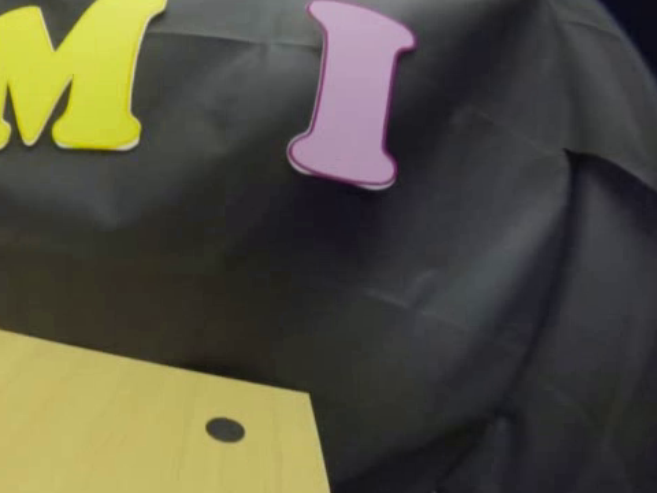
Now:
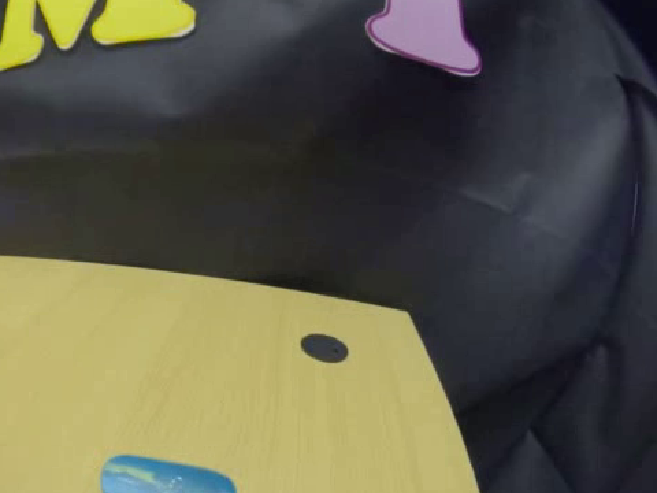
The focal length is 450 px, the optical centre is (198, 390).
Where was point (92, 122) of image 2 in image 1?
[50, 215]
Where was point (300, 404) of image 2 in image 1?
[203, 478]
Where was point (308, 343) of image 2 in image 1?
[212, 425]
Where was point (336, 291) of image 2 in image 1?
[249, 375]
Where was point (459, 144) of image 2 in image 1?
[367, 250]
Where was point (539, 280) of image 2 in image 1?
[434, 364]
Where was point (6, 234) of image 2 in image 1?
out of view
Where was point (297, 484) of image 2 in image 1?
out of view
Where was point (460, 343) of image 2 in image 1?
[357, 418]
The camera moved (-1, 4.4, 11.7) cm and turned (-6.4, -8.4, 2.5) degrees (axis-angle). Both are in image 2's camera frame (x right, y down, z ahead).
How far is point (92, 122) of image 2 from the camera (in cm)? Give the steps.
Match in image 1: (50, 215)
Lens distortion: too large to triangulate
Depth ≈ 50.4 cm
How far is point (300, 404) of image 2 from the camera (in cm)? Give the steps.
Match in image 1: (203, 478)
Lens distortion: too large to triangulate
Depth ≈ 41.1 cm
